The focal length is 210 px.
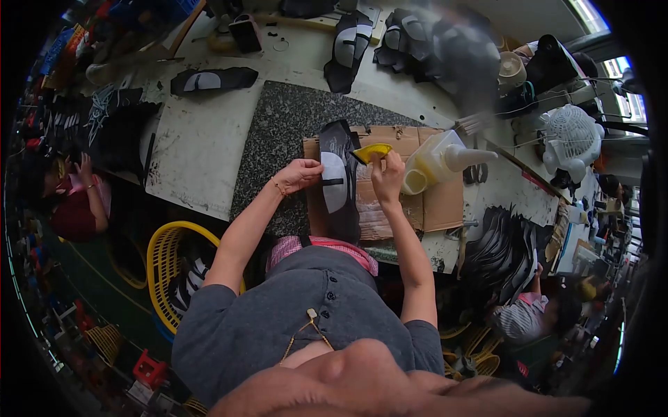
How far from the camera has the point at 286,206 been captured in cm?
56.7

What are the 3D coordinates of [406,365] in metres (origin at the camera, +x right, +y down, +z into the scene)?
(0.096, 0.196, 0.194)

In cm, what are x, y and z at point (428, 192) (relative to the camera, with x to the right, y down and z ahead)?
(29.0, -3.9, 57.4)

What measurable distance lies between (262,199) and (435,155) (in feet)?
1.34

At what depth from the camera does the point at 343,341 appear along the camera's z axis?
0.20m

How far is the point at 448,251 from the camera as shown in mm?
624

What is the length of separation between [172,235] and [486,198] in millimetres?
1135

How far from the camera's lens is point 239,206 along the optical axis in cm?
55.0

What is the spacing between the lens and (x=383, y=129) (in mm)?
542

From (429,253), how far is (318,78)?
63.0cm

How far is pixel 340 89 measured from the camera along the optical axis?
51.5 centimetres

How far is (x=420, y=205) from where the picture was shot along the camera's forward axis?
585 millimetres

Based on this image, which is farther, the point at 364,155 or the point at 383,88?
the point at 383,88

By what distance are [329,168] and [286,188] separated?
109mm

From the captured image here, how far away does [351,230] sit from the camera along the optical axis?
1.841ft

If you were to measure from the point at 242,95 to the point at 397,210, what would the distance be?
50.3 cm

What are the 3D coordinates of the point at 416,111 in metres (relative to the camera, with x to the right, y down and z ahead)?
(0.265, -0.285, 0.561)

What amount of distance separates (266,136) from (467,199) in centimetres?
64.7

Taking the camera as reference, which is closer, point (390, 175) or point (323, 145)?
point (390, 175)

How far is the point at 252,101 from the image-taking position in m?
0.51

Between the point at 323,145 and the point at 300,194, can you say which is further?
the point at 300,194
